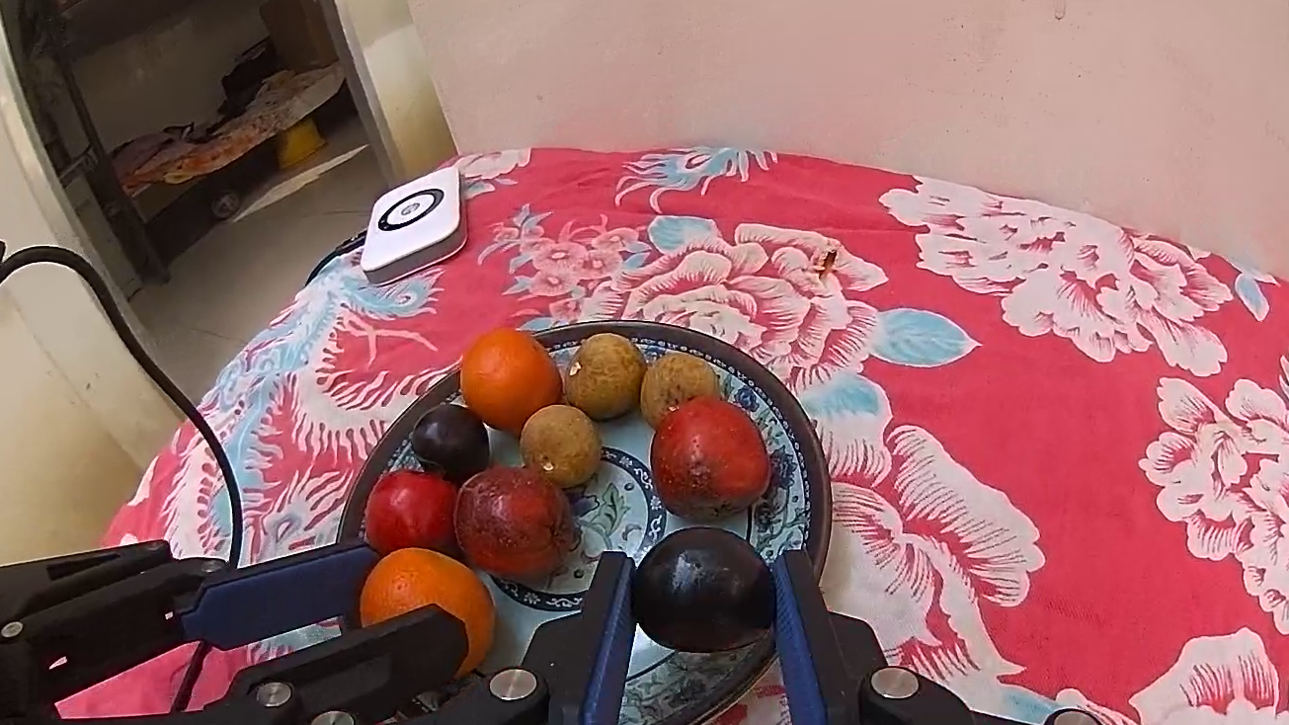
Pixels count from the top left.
In a NumPy image array indexed as img[row, col] with row 0 at the top, is the row index of the orange fruit located at (412, 576) larger than that of the wrinkled red fruit located at (708, 450)?

yes

If the image were rotated 180 degrees, which side of the orange fruit located at (412, 576) would the wrinkled red fruit located at (708, 450) be on, left or right?

left

If the photo is cropped starting at the lower edge, would the wrinkled red fruit located at (708, 450) be removed before the dark fruit located at (703, 589)?

no

If a laser pointer held at the orange fruit located at (412, 576) put its dot on the dark fruit located at (703, 589), in which direction across the image was it shining, right or left?

right

